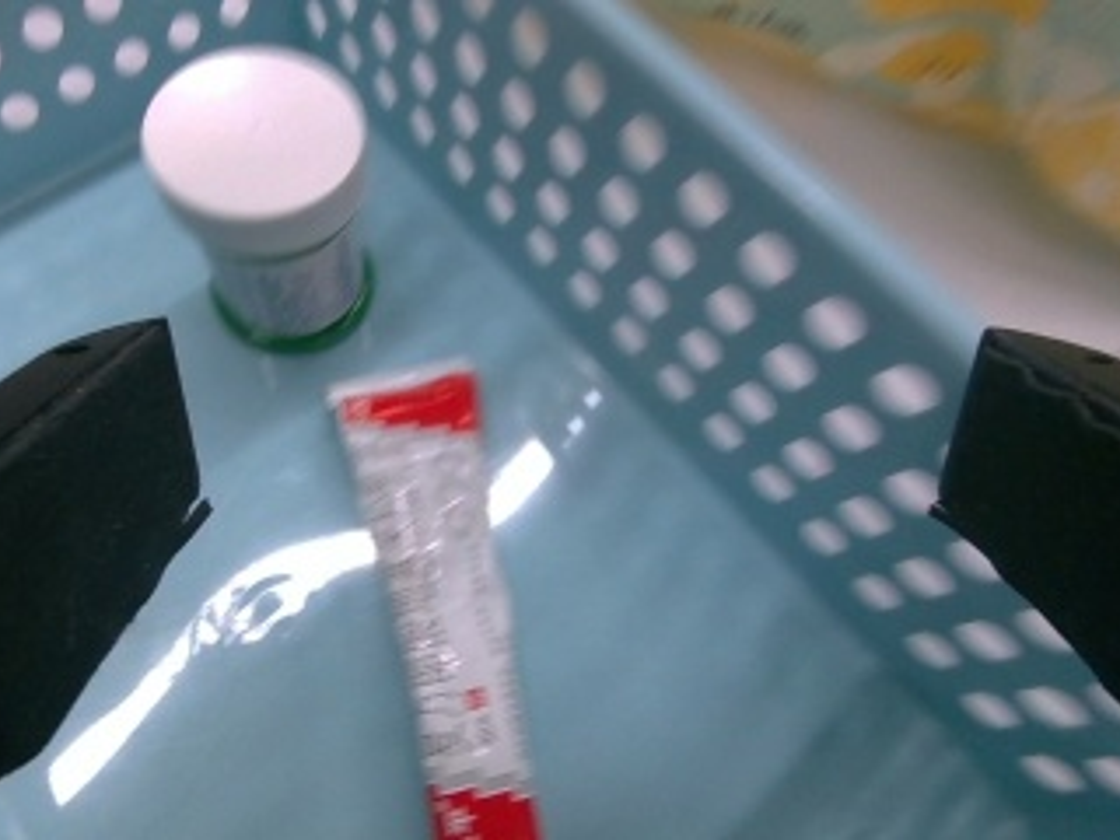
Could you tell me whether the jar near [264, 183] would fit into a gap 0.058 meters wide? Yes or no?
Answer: yes
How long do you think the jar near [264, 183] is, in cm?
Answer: approx. 6 centimeters
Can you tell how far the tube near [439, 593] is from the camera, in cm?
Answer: approx. 15 centimeters
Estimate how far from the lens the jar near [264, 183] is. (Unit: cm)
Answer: approx. 14 centimeters
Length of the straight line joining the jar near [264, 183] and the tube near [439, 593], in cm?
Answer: approx. 8 centimeters
